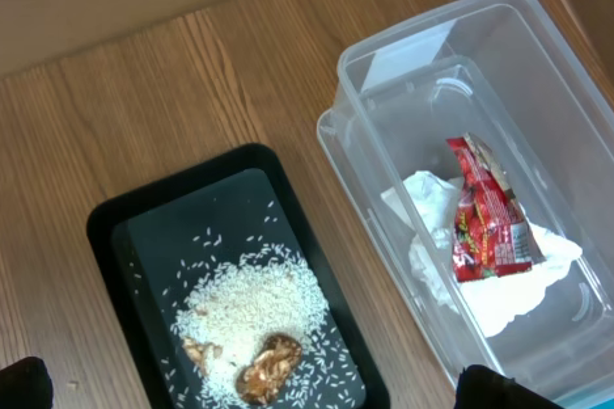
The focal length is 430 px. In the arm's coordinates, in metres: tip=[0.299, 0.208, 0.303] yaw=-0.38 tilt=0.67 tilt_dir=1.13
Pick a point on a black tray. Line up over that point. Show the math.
Black tray: pixel (220, 197)
Going straight down, the gripper lands at: (238, 339)
Offset right in the image: about -0.020 m
Offset up in the image: about 0.137 m
Image right, in the arm's axes = (cos(yaw), sin(yaw)) = (cos(-0.38), sin(-0.38)) = (0.929, -0.371)
Image up, in the arm's axes = (-sin(yaw), cos(yaw)) = (0.371, 0.929)
Move = offset right * image right + offset up * image up = -0.020 * (0.929, -0.371) + 0.137 * (0.371, 0.929) = (0.032, 0.135) m
Goal = tip + move = (0.299, 0.208) + (0.032, 0.135) = (0.331, 0.343) m
Distance to move = sqrt(0.032^2 + 0.135^2) = 0.139 m
Lined up to begin with (within 0.02 m)? 0.139 >= 0.02, so no
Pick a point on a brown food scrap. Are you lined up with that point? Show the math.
Brown food scrap: pixel (263, 376)
Going straight down, the gripper lands at: (238, 339)
Offset right in the image: about 0.023 m
Offset up in the image: about -0.032 m
Image right, in the arm's axes = (cos(yaw), sin(yaw)) = (cos(-0.38), sin(-0.38)) = (0.929, -0.371)
Image up, in the arm's axes = (-sin(yaw), cos(yaw)) = (0.371, 0.929)
Move = offset right * image right + offset up * image up = 0.023 * (0.929, -0.371) + (-0.032) * (0.371, 0.929) = (0.009, -0.038) m
Goal = tip + move = (0.299, 0.208) + (0.009, -0.038) = (0.308, 0.170) m
Distance to move = sqrt(0.009^2 + (-0.038)^2) = 0.039 m
Lined up (within 0.02 m)? 0.039 >= 0.02, so no
